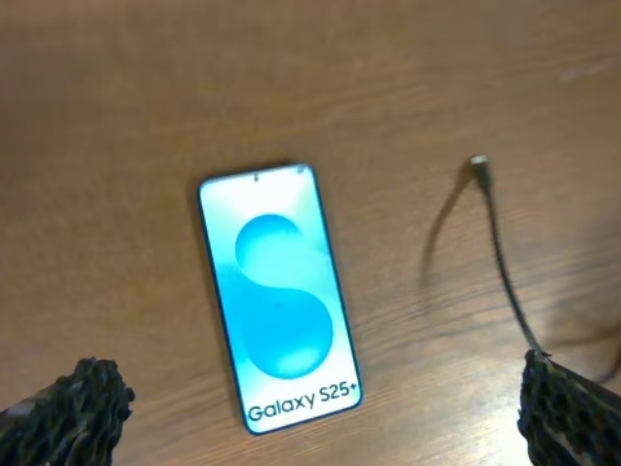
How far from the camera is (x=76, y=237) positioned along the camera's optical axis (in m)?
0.26

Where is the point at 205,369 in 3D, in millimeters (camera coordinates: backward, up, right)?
(-260, -84, -65)

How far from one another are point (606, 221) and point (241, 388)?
0.30 metres

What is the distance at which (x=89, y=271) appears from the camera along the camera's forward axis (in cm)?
25.6

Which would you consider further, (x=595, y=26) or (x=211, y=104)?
(x=595, y=26)

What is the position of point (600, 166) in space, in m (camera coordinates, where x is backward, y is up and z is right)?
(-0.319, 0.052, 0.228)

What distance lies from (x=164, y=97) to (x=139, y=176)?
5.4cm

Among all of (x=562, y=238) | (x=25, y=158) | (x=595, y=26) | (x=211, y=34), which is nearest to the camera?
(x=25, y=158)

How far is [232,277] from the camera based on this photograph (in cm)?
26.1

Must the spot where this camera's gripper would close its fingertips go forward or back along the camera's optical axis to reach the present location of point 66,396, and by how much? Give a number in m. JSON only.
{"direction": "back", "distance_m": 0.019}

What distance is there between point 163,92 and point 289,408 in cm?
21.5

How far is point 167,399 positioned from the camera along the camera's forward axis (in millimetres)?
254

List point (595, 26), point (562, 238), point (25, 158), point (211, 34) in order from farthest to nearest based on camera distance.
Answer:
point (595, 26)
point (562, 238)
point (211, 34)
point (25, 158)

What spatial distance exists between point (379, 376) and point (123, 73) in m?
0.26

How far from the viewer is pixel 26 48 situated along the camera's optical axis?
26.3 cm

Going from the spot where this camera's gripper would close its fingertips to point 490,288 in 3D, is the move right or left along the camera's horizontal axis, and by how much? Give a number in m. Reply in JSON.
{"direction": "right", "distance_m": 0.126}

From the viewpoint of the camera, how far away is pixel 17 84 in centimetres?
26.0

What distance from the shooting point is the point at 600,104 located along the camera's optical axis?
325 mm

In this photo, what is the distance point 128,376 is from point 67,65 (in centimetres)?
19.5

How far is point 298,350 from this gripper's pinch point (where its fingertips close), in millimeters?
172

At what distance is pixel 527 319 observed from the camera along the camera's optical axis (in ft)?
0.97

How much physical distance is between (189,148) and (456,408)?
0.25 m

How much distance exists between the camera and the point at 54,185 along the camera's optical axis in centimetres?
25.8

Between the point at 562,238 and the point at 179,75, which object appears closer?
the point at 179,75

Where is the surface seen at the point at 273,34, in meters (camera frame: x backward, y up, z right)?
(-0.289, 0.136, -0.025)

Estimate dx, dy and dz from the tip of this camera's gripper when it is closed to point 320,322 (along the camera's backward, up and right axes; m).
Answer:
(-0.171, -0.023, 0.004)

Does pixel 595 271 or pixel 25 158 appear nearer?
pixel 25 158
